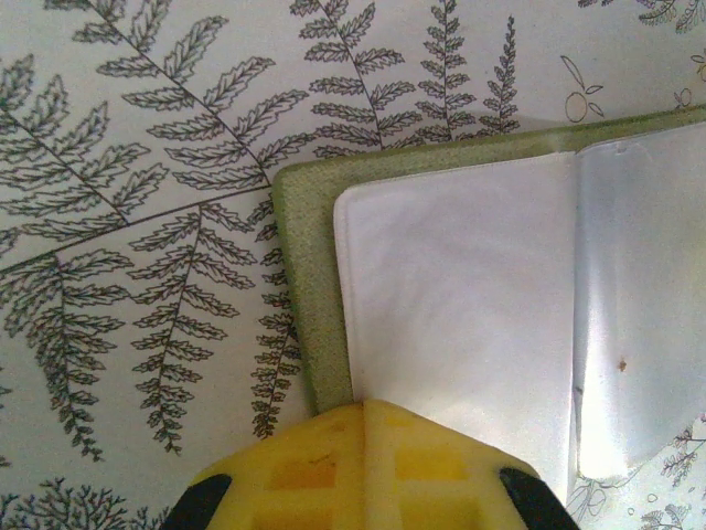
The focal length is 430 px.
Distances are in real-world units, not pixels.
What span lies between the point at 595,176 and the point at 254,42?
0.276 feet

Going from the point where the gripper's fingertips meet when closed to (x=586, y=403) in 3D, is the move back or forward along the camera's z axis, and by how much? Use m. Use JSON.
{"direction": "forward", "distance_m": 0.024}

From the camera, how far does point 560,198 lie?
0.101 m

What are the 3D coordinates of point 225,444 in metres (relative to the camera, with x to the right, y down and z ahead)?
(-0.025, 0.035, 0.083)

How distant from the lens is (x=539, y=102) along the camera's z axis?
107 millimetres

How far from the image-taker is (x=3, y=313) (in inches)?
2.53

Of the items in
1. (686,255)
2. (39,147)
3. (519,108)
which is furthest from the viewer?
(686,255)

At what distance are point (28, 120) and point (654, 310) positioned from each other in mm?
151

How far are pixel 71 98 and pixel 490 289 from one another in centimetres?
8.6

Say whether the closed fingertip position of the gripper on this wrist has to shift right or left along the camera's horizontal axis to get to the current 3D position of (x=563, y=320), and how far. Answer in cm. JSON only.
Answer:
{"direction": "right", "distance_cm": 5.1}

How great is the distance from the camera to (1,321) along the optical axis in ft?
0.211

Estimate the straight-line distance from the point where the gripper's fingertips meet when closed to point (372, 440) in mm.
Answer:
21

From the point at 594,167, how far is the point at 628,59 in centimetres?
4.2

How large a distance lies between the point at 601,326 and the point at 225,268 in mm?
97

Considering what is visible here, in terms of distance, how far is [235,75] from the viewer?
0.244 ft

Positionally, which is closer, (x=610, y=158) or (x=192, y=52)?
(x=192, y=52)

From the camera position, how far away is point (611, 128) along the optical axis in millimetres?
114

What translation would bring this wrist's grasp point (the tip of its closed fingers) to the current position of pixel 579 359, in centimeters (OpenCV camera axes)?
(5.9, -0.9, 2.2)

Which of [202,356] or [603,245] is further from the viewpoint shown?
[603,245]

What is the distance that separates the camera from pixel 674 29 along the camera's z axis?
5.03 inches

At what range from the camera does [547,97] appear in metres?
0.108

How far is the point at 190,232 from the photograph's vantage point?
75mm

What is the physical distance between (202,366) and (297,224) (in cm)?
3.1

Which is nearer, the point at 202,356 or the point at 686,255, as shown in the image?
the point at 202,356

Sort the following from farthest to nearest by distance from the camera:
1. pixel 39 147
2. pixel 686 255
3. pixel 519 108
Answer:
1. pixel 686 255
2. pixel 519 108
3. pixel 39 147

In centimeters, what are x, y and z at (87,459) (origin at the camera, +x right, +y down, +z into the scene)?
(-4.6, 3.3, 7.2)

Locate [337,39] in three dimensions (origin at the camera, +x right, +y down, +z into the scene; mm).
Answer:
(-4, -43, 82)
